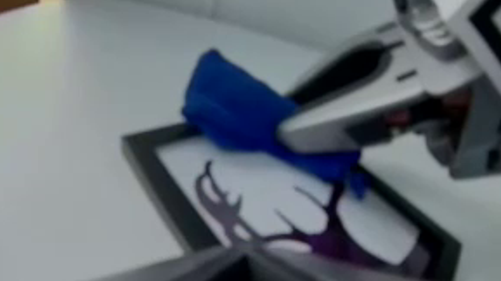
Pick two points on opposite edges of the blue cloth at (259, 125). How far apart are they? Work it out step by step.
Physical span ≈ 14.9 cm
Edges: (191, 80), (361, 194)
Span in pixels = √((361 − 191)² + (194 − 80)²) = 205 px
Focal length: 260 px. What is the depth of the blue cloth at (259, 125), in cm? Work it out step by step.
Depth = focal length × physical span / span in pixels = 260 × 14.9 / 205 = 18.9 cm
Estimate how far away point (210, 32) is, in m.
0.465
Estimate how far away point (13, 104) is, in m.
0.174
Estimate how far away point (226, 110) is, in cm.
18.0
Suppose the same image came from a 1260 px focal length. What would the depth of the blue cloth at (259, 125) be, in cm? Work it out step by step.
Depth = focal length × physical span / span in pixels = 1260 × 14.9 / 205 = 91.6 cm
